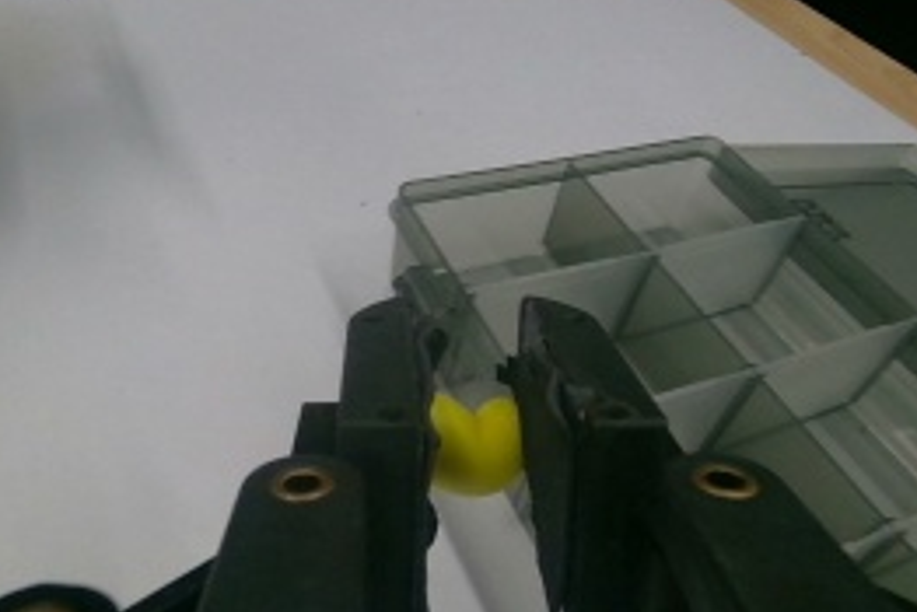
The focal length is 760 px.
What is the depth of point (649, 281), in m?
0.232
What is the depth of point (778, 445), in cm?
19.7
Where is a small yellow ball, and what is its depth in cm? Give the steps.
Pixel: (474, 445)
Edge pixels: (477, 407), (477, 494)
Size in the image = 494 - 407 = 87 px
True size ≈ 1.1 cm
Depth = focal length * true size / size in the image = 760 * 1.1 / 87 = 9.6 cm
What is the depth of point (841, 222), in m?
0.306
